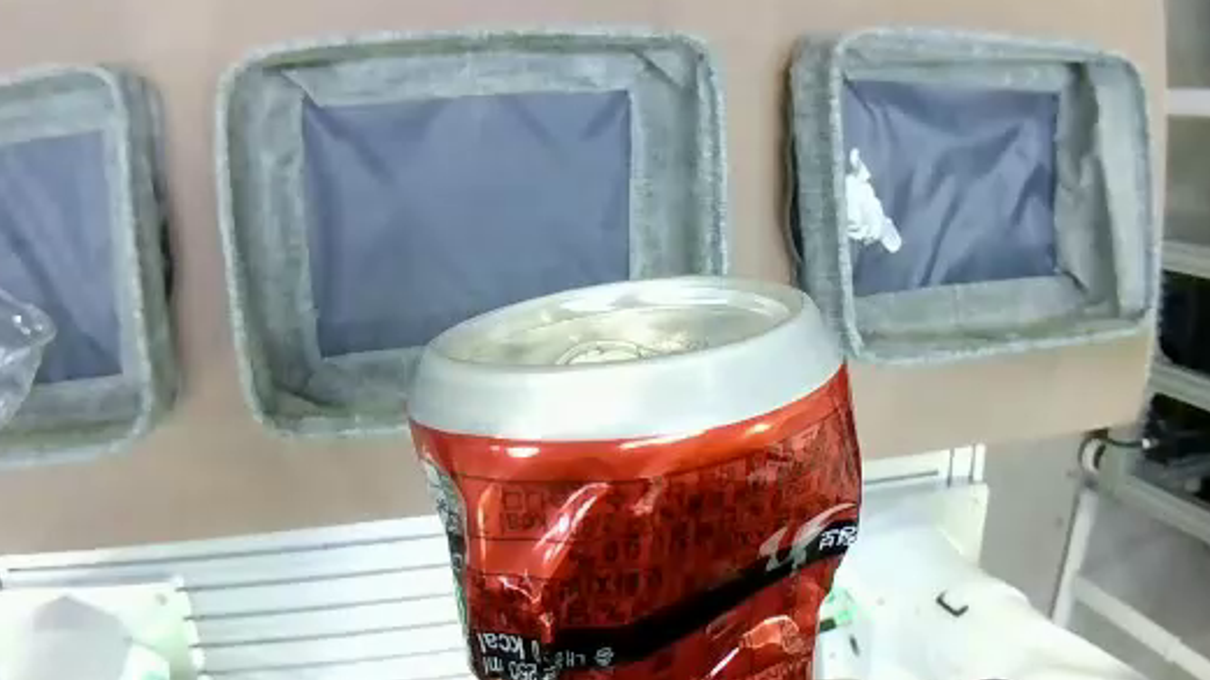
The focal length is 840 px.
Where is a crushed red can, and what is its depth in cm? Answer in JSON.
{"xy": [639, 446], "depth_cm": 9.5}
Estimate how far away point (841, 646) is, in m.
0.83
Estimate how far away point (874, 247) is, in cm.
58.8
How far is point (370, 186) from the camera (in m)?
0.49
